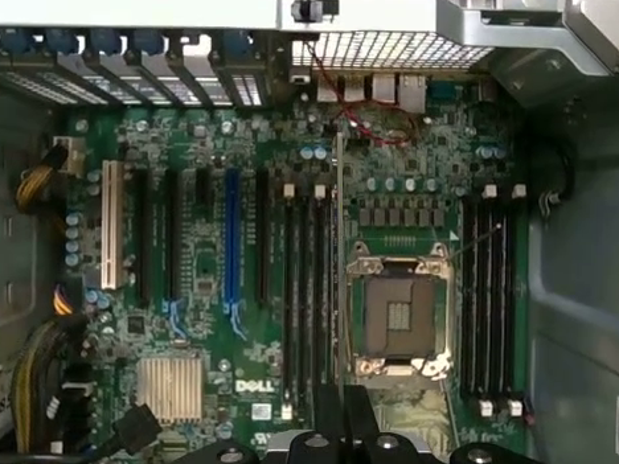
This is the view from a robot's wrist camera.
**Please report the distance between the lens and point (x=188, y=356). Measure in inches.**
About 14.3 inches.

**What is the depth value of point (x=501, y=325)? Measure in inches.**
About 14.6 inches.

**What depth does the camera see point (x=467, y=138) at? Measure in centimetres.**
About 36.4 centimetres.

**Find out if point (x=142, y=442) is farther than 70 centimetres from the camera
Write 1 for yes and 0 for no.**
0

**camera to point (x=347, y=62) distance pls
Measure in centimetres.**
About 31.3 centimetres.

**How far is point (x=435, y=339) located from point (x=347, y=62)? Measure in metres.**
About 0.198 metres.

